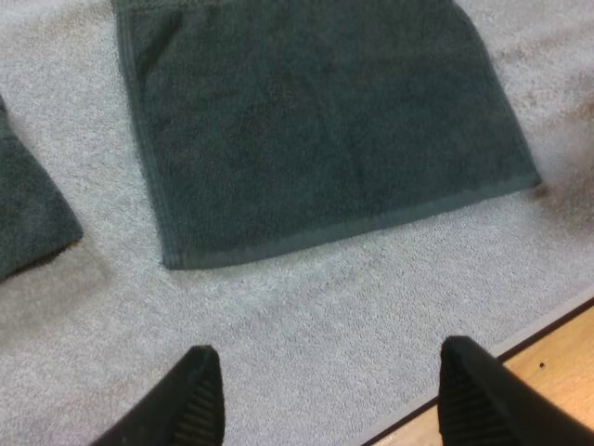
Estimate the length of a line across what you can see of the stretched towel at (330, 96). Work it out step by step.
Physical span ≈ 29.1 cm
Edges: (137, 140), (488, 62)
Apparent span = √((488 − 137)² + (140 − 62)²) = 360 px
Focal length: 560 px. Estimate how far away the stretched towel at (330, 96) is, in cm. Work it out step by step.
Depth = focal length × physical span ÷ apparent span = 560 × 29.1 ÷ 360 = 45.3 cm
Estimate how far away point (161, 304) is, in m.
0.365
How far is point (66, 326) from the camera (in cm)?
35.0
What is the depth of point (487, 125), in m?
0.454
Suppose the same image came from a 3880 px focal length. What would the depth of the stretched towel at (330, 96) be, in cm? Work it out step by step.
Depth = focal length × physical span ÷ apparent span = 3880 × 29.1 ÷ 360 = 313.6 cm
